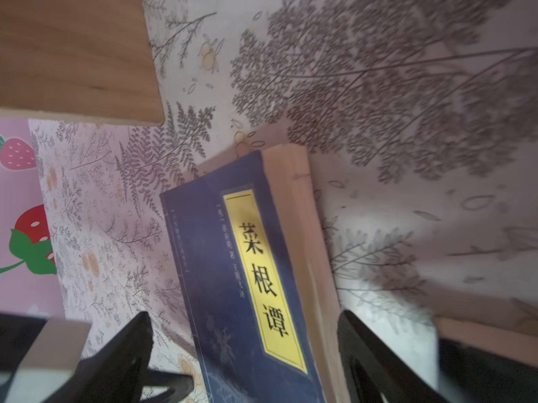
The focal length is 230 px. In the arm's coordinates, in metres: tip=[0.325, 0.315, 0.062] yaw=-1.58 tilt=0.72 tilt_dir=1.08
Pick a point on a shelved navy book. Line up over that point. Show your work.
Shelved navy book: at (250, 328)
Where the gripper would land: (275, 300)
Gap right in the image ≈ -0.017 m
Gap up in the image ≈ -0.024 m
Image right, in the arm's axes = (cos(yaw), sin(yaw)) = (cos(-1.58), sin(-1.58)) = (-0.009, -1.000)
Image up, in the arm's axes = (-sin(yaw), cos(yaw)) = (1.000, -0.009)
Move = gap right · image right + gap up · image up = -0.017 · (-0.009, -1.000) + (-0.024) · (1.000, -0.009) = (-0.024, 0.017) m
Goal = tip + move = (0.325, 0.315) + (-0.024, 0.017) = (0.301, 0.332) m
Distance to move = √((-0.024)² + 0.017²) = 0.029 m
Lined up before moving (within 0.02 m)? 0.029 ≥ 0.02, so no
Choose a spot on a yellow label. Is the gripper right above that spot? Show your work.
Yellow label: at (281, 345)
Where the gripper would land: (275, 300)
Gap right in the image ≈ 0.003 m
Gap up in the image ≈ -0.023 m
Image right, in the arm's axes = (cos(yaw), sin(yaw)) = (cos(-1.58), sin(-1.58)) = (-0.009, -1.000)
Image up, in the arm's axes = (-sin(yaw), cos(yaw)) = (1.000, -0.009)
Move = gap right · image right + gap up · image up = 0.003 · (-0.009, -1.000) + (-0.023) · (1.000, -0.009) = (-0.023, -0.003) m
Goal = tip + move = (0.325, 0.315) + (-0.023, -0.003) = (0.302, 0.312) m
Distance to move = √((-0.023)² + (-0.003)²) = 0.023 m
Lined up (within 0.02 m)? 0.023 ≥ 0.02, so no
